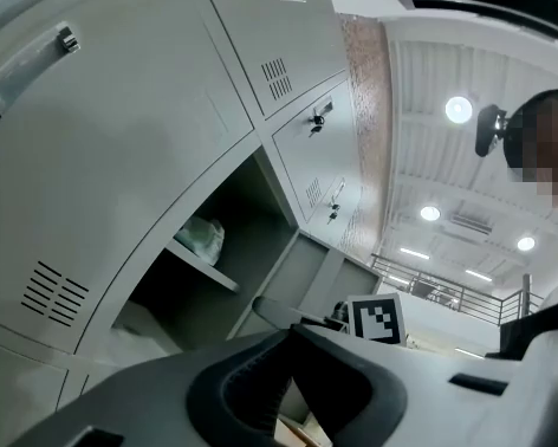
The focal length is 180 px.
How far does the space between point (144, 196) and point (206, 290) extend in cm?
34.7

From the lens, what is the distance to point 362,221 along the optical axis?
8.927 feet

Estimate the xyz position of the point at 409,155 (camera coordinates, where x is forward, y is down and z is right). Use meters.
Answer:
(3.367, -1.607, 2.902)

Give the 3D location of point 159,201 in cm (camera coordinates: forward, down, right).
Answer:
(20.0, -2.9, -14.8)

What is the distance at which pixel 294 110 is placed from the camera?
0.346 m

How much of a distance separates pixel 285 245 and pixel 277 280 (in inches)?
3.70

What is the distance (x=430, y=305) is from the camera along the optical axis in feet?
10.820

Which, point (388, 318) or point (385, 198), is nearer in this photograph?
point (388, 318)

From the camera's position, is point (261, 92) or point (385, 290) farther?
point (385, 290)

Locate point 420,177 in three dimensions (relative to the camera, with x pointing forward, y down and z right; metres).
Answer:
(3.503, -1.160, 3.311)

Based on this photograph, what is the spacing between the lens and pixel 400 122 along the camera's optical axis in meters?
2.879

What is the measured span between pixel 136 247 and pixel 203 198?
0.365ft

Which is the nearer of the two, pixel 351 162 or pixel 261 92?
pixel 261 92

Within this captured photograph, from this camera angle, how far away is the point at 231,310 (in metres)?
0.396

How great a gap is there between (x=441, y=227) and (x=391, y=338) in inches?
214.57

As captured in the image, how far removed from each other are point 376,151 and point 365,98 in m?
0.991

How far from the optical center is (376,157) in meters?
2.510

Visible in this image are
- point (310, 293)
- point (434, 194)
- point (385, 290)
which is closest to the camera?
point (310, 293)

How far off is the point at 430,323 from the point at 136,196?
5456 mm

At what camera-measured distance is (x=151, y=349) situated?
266 mm

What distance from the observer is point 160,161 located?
0.190 metres

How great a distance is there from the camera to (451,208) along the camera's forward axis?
3260 mm

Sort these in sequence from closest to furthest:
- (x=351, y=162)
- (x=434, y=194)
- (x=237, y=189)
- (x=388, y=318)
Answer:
1. (x=388, y=318)
2. (x=237, y=189)
3. (x=351, y=162)
4. (x=434, y=194)
